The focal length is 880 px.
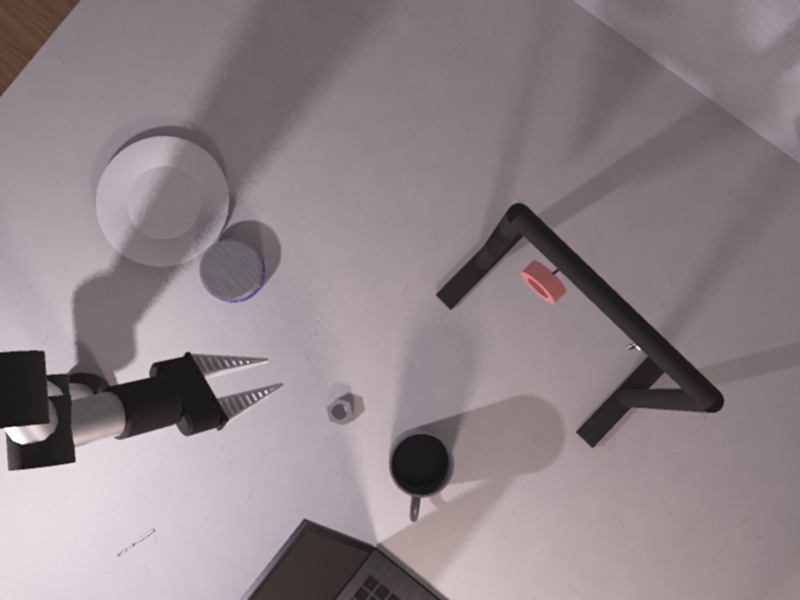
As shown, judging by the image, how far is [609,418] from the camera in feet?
3.93

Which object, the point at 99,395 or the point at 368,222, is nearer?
the point at 99,395

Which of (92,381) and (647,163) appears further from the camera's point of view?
(647,163)

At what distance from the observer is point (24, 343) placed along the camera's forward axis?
3.963 ft

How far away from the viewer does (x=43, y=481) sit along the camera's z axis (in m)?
1.19

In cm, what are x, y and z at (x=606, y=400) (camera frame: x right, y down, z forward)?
(28.2, 13.7, 120.7)

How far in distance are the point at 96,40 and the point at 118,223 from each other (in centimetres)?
26.8

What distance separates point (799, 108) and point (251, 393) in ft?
2.56

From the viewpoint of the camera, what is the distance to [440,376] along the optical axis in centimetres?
121.2

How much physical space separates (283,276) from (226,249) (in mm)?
87

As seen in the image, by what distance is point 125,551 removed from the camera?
1179mm

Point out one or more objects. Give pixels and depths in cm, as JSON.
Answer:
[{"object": "can", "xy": [232, 270], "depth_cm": 118.7}, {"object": "nut", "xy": [333, 417], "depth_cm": 118.7}]

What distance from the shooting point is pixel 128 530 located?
3.887 ft

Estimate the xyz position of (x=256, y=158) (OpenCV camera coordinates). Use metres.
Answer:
(-0.201, -0.198, 1.239)

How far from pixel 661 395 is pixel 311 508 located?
487 mm

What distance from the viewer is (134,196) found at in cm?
122.7

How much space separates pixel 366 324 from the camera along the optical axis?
3.995 feet
